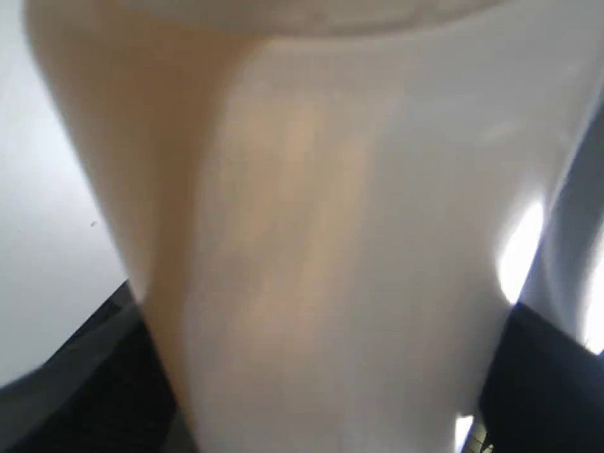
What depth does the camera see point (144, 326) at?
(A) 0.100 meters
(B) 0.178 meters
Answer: (A) 0.100 meters
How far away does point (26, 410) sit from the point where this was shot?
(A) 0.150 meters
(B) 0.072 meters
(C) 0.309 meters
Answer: (B) 0.072 meters
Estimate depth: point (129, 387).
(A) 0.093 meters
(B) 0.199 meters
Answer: (A) 0.093 meters
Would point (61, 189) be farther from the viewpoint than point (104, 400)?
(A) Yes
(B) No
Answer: (A) Yes
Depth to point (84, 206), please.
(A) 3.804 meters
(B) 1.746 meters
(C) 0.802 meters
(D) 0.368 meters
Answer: (D) 0.368 meters
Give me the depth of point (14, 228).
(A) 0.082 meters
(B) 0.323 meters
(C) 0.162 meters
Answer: (B) 0.323 meters
